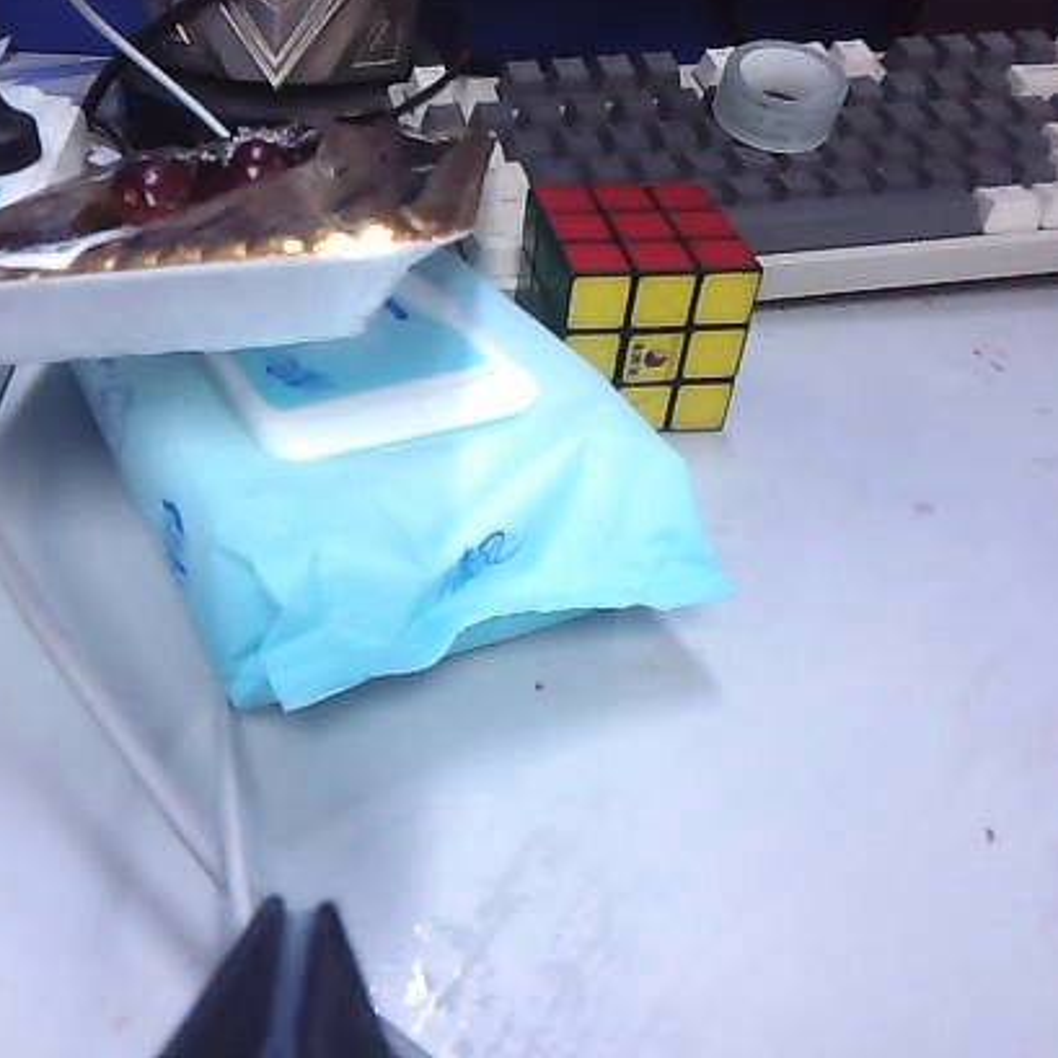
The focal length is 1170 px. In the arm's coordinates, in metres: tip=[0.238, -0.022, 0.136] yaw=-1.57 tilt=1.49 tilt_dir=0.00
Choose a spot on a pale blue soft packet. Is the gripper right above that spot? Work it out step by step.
Pale blue soft packet: pixel (334, 572)
Where the gripper would land: below the image
Gap right in the image ≈ -0.008 m
Gap up in the image ≈ 0.124 m
Image right, in the arm's axes = (cos(yaw), sin(yaw)) = (cos(-1.57), sin(-1.57)) = (0.001, -1.000)
Image up, in the arm's axes = (-sin(yaw), cos(yaw)) = (1.000, 0.001)
Move = gap right × image right + gap up × image up = -0.008 × (0.001, -1.000) + 0.124 × (1.000, 0.001) = (0.124, 0.008) m
New position = tip + move = (0.238, -0.022) + (0.124, 0.008) = (0.362, -0.014) m
Length of the move = √(0.124² + 0.008²) = 0.124 m
Lined up (within 0.02 m)? 0.124 ≥ 0.02, so no
